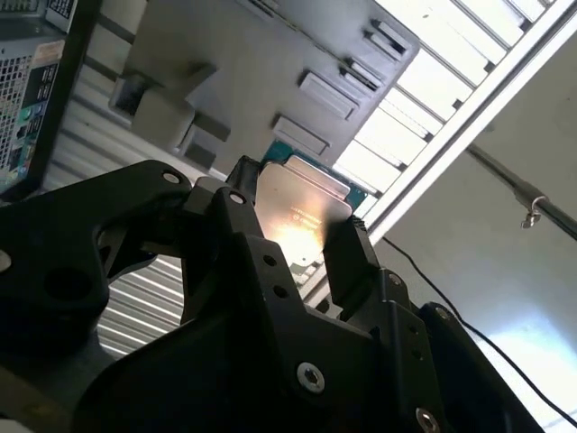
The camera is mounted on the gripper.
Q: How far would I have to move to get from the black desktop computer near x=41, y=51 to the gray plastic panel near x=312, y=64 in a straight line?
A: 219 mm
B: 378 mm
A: A
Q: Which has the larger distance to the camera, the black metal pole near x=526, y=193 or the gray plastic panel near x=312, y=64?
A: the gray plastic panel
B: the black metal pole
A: B
